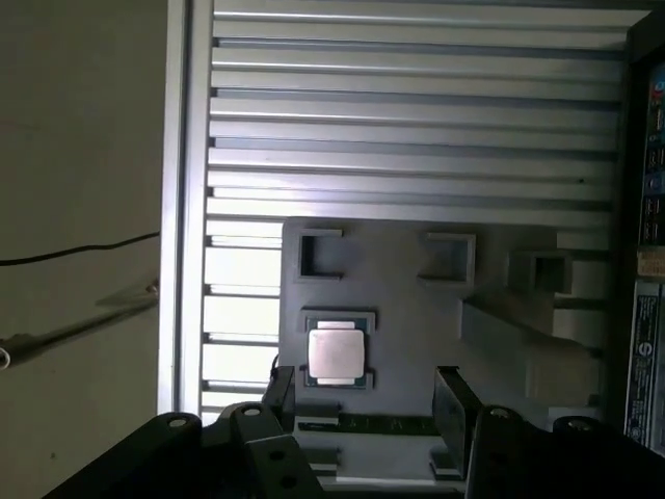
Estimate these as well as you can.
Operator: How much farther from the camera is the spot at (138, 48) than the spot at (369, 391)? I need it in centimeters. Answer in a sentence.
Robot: Depth-wise, the spot at (138, 48) exceeds the spot at (369, 391) by 82.0 cm.
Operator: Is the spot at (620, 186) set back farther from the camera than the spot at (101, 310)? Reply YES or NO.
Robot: NO
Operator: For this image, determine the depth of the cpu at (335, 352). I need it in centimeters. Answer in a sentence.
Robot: The range from the camera to the cpu at (335, 352) is 31.2 cm.
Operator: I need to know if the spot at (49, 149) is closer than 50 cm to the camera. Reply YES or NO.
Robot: NO
